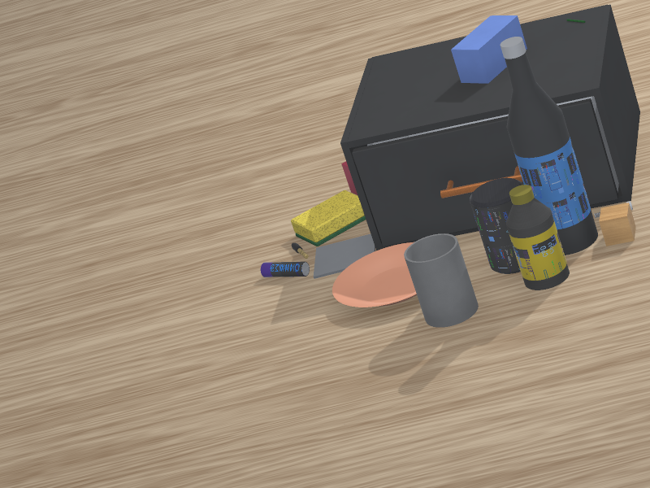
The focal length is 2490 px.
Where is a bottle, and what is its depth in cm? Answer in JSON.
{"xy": [547, 152], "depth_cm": 325.2}
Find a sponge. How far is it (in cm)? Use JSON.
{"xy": [329, 219], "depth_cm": 357.4}
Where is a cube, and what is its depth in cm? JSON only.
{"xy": [617, 224], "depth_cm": 328.8}
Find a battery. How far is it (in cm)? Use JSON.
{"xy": [284, 269], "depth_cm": 350.5}
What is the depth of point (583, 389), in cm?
300.3
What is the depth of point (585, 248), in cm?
331.9
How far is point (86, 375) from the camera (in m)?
3.441
